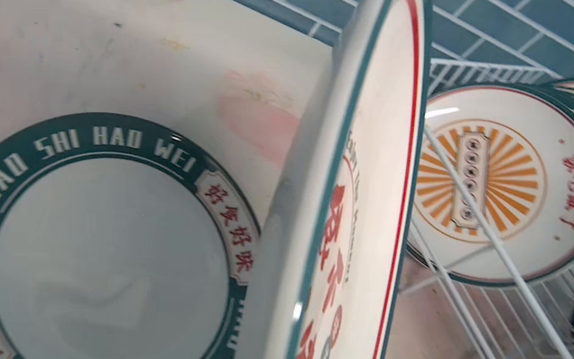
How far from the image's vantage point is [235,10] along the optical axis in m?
0.49

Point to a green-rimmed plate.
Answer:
(102, 272)

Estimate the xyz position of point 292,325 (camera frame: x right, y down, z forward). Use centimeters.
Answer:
(0.0, 2.2, 6.7)

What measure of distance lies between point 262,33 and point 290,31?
53 mm

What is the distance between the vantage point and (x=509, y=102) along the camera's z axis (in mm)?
416

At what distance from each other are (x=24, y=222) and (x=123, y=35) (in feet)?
0.68

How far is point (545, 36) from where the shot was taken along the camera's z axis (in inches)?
24.59

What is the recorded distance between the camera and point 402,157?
0.21m

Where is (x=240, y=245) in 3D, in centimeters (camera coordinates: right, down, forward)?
(-3.6, 4.5, 30.0)

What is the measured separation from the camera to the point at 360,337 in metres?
0.21

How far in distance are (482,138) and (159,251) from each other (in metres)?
0.32

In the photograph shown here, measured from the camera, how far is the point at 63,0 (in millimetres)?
354

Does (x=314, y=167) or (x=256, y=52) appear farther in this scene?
(x=256, y=52)

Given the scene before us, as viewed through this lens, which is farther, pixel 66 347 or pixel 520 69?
pixel 520 69

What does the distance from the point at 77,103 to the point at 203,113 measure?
113 mm

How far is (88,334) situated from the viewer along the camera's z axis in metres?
0.23

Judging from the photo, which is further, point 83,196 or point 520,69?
point 520,69

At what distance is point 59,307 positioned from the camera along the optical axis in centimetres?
23.3
